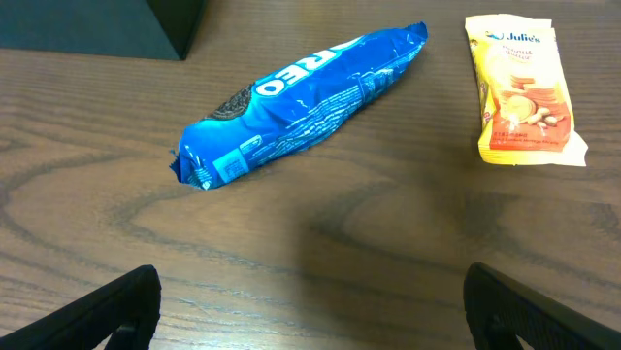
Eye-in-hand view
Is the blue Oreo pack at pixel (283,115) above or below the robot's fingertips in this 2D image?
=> Above.
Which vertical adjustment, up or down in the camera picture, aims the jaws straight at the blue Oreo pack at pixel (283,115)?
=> Up.
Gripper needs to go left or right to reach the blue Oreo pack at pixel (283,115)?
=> Left.
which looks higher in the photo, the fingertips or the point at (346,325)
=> The fingertips.
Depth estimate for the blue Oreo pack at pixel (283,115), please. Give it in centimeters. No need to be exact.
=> 19 cm.
